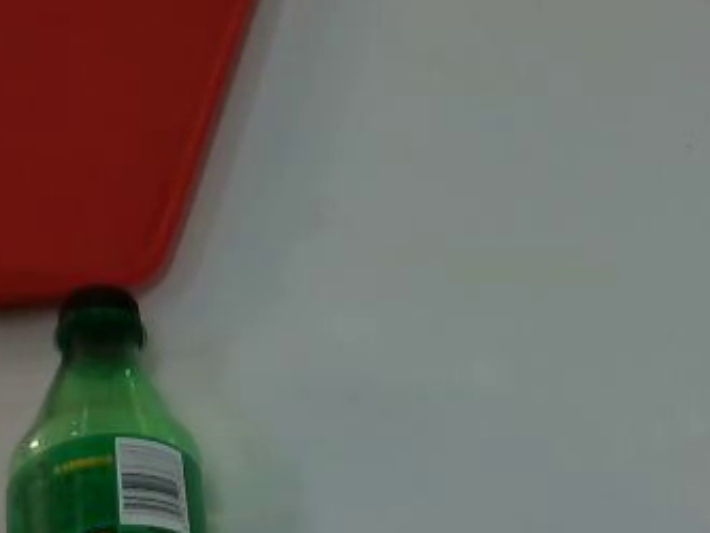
The depth of the point at <410, 412> is 48.2 cm.
The distance between the camera and the point at <657, 335> comes out to 49.8 cm.
Between the point at <244, 254> and the point at <378, 39>, the one that comes first in depth is the point at <244, 254>.
Depth-wise, the point at <56, 180> exceeds the point at <118, 367> by 13.1 cm.
From the lens, the point at <88, 173> is about 58.2 cm away.
Measured point to point, the point at <88, 173> and the point at <378, 39> are 15.5 cm apart.
A string stretched from the point at <56, 180> to the point at <118, 367> would measure 15.6 cm.
